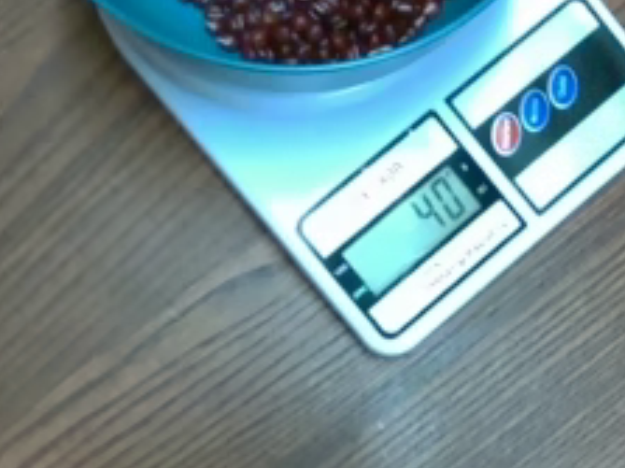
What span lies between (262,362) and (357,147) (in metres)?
0.088

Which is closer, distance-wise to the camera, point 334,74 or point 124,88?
point 334,74

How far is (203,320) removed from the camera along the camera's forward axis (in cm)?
34.6

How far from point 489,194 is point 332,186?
0.058m

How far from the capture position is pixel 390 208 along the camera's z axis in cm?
33.4

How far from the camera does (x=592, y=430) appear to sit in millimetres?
336

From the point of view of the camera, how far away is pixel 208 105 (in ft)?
1.106

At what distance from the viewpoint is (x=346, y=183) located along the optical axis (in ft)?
1.098

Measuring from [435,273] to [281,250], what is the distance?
0.198ft

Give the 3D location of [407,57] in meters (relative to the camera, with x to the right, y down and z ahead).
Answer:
(0.028, -0.051, 0.267)

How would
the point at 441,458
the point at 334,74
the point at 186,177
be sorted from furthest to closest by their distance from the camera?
the point at 186,177
the point at 441,458
the point at 334,74

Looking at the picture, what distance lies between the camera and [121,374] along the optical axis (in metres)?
0.343

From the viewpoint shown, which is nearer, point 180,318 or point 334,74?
point 334,74

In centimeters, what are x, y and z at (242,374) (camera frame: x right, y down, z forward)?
(-2.6, 5.3, 34.2)

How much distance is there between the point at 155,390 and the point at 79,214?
0.074 meters

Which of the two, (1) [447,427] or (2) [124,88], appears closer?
(1) [447,427]

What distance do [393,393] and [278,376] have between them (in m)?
0.044

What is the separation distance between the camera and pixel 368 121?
337 millimetres

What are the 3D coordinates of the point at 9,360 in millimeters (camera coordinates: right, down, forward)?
(-113, 48, 345)

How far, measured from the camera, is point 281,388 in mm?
341

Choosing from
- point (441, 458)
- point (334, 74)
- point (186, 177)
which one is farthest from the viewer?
point (186, 177)

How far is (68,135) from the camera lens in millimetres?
362

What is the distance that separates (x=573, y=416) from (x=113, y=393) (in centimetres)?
17.3
